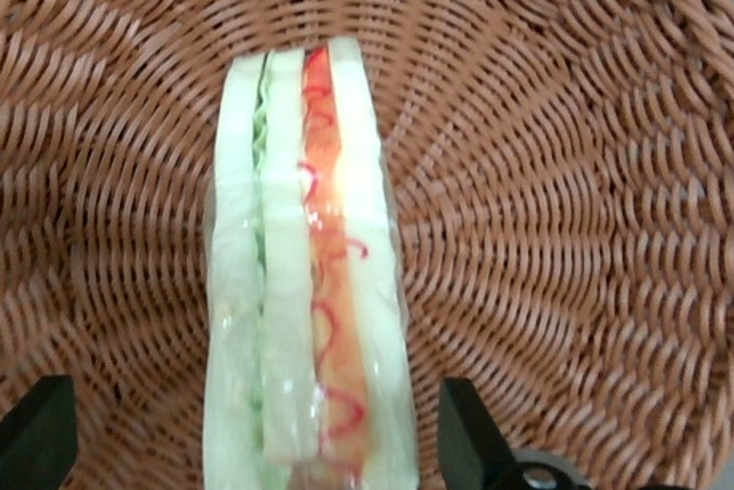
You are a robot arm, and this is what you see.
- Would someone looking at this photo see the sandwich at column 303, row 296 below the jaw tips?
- No.
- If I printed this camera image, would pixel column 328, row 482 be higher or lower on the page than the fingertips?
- Lower.
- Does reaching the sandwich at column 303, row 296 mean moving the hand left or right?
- Right.
